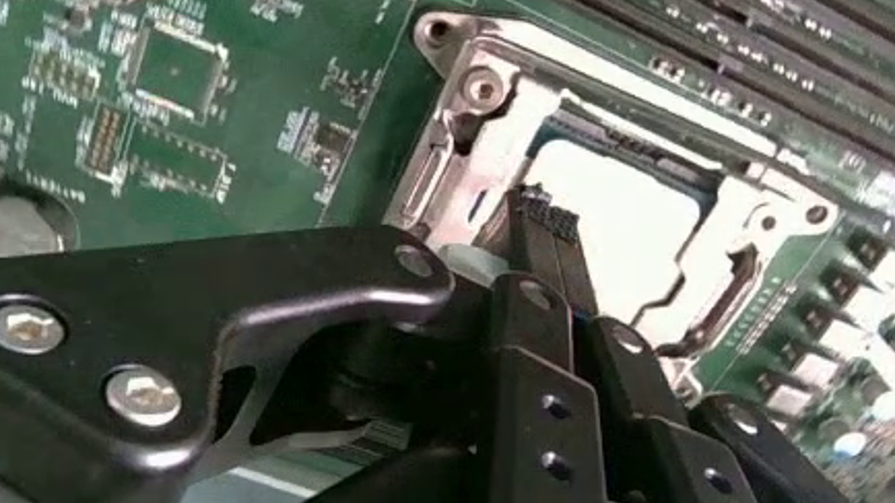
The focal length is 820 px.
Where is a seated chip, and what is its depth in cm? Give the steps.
Pixel: (178, 69)
Opposite edges: (134, 55), (217, 87)
Span in pixels = sqrt((217 - 134)^2 + (87 - 55)^2) = 89 px
Physical span ≈ 1.7 cm
Distance = focal length * physical span / span in pixels = 820 * 1.7 / 89 = 15.7 cm
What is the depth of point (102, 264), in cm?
8.5
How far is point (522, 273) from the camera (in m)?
0.134
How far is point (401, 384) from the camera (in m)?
0.119
